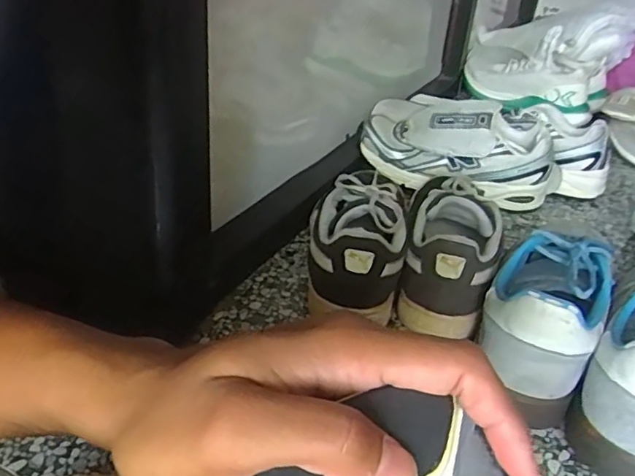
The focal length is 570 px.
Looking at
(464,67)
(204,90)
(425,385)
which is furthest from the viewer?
(464,67)

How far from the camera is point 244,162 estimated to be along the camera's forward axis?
786 millimetres

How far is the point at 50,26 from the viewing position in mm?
316

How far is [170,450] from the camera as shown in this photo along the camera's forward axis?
0.171 meters

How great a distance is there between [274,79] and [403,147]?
0.719 feet

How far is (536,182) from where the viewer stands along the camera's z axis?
0.699 meters

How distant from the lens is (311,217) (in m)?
0.607

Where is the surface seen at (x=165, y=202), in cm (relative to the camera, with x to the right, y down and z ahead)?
(-10.4, -2.4, 38.6)

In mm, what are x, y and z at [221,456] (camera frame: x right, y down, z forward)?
(-27, 63, 162)

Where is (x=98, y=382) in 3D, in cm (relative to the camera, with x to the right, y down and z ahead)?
(-8.2, 5.4, 21.2)

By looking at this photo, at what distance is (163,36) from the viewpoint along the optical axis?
1.116 feet

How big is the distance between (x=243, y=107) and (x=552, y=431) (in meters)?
0.579

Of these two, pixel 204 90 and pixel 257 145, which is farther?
pixel 257 145

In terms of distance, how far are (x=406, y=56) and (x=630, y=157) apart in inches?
19.70

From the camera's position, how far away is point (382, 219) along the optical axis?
51.6 cm

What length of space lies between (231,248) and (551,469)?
1.029 ft

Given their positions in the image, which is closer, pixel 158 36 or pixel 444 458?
pixel 444 458

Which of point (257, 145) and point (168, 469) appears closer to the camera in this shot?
point (168, 469)

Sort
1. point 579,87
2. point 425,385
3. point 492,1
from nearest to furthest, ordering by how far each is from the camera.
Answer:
point 425,385 < point 579,87 < point 492,1

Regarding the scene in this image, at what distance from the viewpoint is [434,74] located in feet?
3.757

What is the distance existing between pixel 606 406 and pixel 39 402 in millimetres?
332

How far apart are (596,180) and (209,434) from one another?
723 mm

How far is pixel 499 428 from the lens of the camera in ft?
0.598
